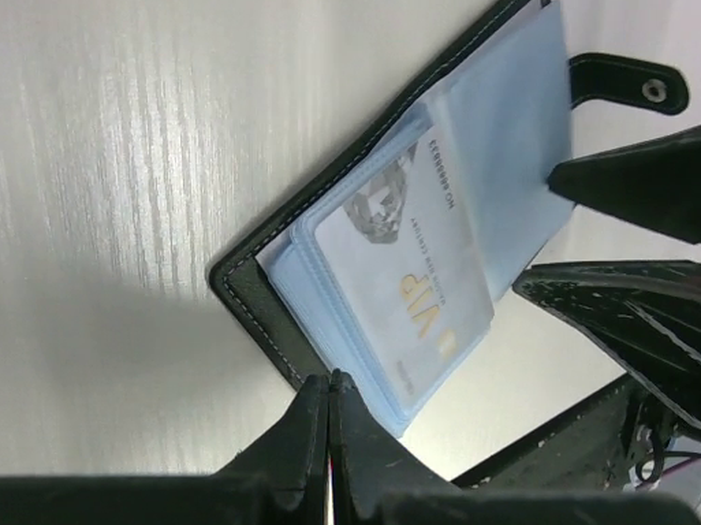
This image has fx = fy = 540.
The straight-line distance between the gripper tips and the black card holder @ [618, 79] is 16.9cm.
